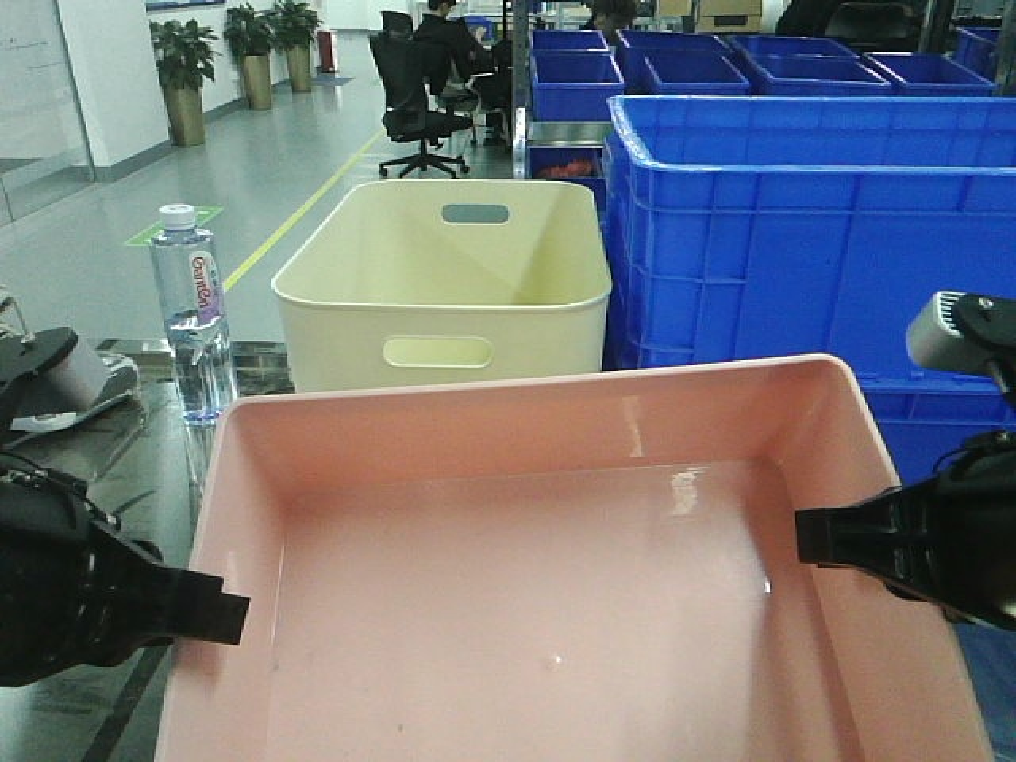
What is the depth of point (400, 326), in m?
0.545
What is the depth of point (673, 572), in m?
0.441
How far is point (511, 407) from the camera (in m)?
0.414
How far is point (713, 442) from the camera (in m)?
0.458
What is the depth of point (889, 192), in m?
0.520
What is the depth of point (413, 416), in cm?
41.7
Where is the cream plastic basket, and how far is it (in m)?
(377, 283), 0.879 m
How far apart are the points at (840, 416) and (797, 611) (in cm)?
11.2
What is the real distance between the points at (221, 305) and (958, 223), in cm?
65.4
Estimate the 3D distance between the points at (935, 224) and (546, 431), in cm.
31.0
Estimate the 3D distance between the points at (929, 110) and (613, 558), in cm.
60.9
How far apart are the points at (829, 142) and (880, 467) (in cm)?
53.1
